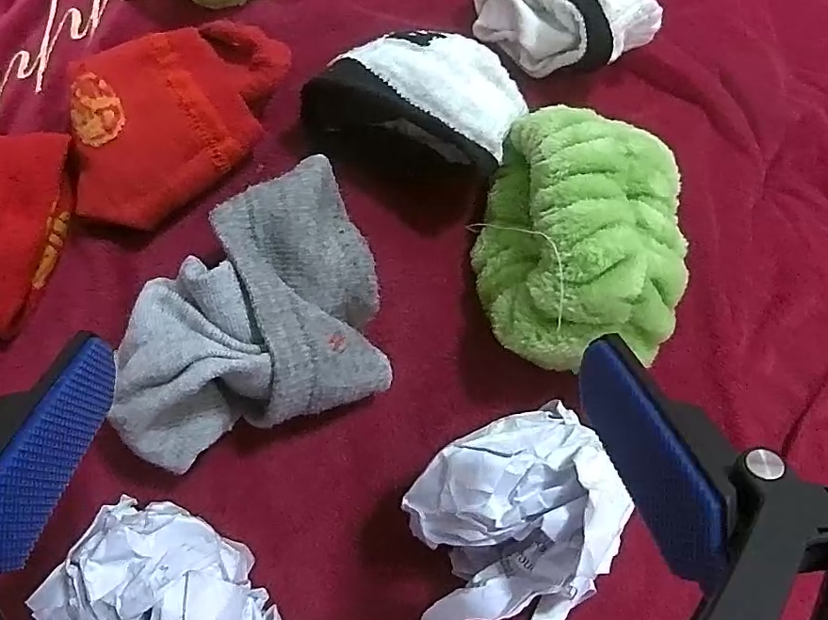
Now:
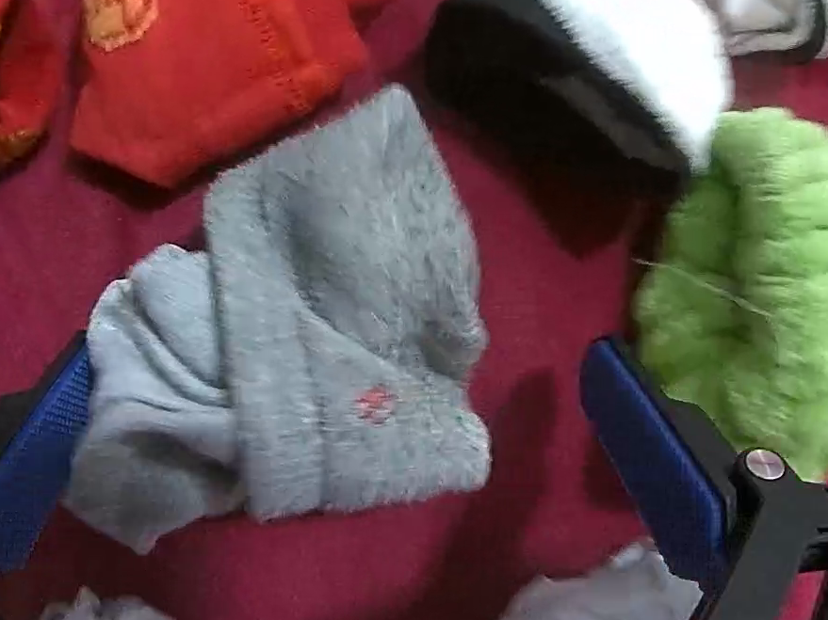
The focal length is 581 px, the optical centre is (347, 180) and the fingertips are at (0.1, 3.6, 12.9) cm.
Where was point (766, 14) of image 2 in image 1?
[559, 39]
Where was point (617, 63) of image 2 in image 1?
[427, 102]
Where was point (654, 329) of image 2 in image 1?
[483, 268]
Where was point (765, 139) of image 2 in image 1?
[540, 126]
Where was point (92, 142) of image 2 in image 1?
[94, 208]
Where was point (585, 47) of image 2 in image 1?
[405, 96]
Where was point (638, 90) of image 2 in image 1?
[445, 117]
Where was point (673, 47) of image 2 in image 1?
[469, 83]
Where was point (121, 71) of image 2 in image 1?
[108, 159]
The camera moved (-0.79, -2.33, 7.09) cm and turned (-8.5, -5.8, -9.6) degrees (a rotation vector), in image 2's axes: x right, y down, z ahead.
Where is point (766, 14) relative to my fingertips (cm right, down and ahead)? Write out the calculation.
Match in image 1: (559, 39)
Lens distortion: too large to triangulate
Depth ≈ 14.4 cm
Right of the camera ≈ 13.3 cm
Down from the camera ≈ -5.3 cm
From the fingertips = (right, down, depth) - fingertips = (13.3, -5.3, 14.4) - (0.1, 3.6, 12.9) = (13.2, -8.9, 1.5) cm
Would closing now pinch that exact spot? no
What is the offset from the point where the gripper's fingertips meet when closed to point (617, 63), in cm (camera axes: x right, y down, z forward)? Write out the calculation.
Match in image 1: (427, 102)
Lens distortion: too large to triangulate
Depth ≈ 12.1 cm
Right of the camera ≈ 6.2 cm
Down from the camera ≈ -2.7 cm
From the fingertips = (right, down, depth) - fingertips = (6.2, -2.7, 12.1) - (0.1, 3.6, 12.9) = (6.1, -6.3, -0.8) cm
Would closing now pinch that exact spot? no
